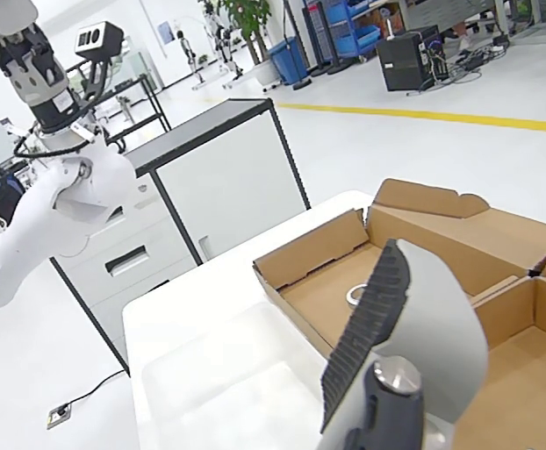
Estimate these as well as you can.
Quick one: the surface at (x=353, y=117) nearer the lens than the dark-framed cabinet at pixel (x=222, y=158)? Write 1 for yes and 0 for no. 0
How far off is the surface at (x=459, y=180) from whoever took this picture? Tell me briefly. Roughly 2.39 m from the viewpoint.
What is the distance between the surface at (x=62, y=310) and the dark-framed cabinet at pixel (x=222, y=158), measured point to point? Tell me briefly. Approximately 2.30 m.
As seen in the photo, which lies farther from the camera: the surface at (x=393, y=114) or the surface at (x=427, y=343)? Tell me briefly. That's the surface at (x=393, y=114).
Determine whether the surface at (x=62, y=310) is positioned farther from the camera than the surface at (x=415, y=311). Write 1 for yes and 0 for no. 1
